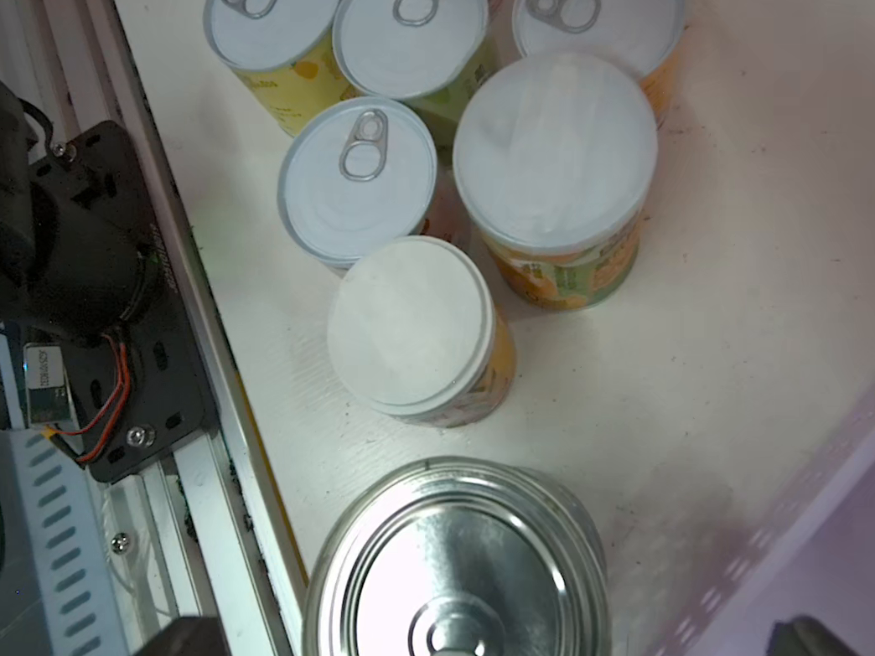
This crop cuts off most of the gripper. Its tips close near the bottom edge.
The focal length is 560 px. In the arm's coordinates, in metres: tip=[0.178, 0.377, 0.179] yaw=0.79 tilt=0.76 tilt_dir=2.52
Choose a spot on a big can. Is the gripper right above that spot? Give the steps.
Big can: at (458, 640)
Going straight down, the gripper lands at: (542, 593)
Error right in the picture ≈ -0.025 m
Error up in the picture ≈ -0.013 m
Picture right, in the arm's axes = (cos(yaw), sin(yaw)) = (cos(0.79), sin(0.79)) = (0.704, 0.710)
Picture up, in the arm's axes = (-sin(yaw), cos(yaw)) = (-0.710, 0.704)
Move = error right × picture right + error up × picture up = -0.025 × (0.704, 0.710) + (-0.013) × (-0.710, 0.704) = (-0.008, -0.027) m
Goal = tip + move = (0.178, 0.377) + (-0.008, -0.027) = (0.170, 0.350) m
Distance to move = √((-0.008)² + (-0.027)²) = 0.028 m
Lined up (within 0.02 m)? 0.028 ≥ 0.02, so no
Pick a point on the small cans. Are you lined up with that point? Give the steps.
Small cans: at (410, 26)
Going straight down, the gripper lands at: (542, 593)
Error right in the picture ≈ -0.063 m
Error up in the picture ≈ 0.222 m
Picture right, in the arm's axes = (cos(yaw), sin(yaw)) = (cos(0.79), sin(0.79)) = (0.704, 0.710)
Picture up, in the arm's axes = (-sin(yaw), cos(yaw)) = (-0.710, 0.704)
Move = error right × picture right + error up × picture up = -0.063 × (0.704, 0.710) + 0.222 × (-0.710, 0.704) = (-0.202, 0.112) m
Goal = tip + move = (0.178, 0.377) + (-0.202, 0.112) = (-0.024, 0.489) m
Distance to move = √((-0.202)² + 0.112²) = 0.231 m
Lined up (within 0.02 m)? 0.231 ≥ 0.02, so no
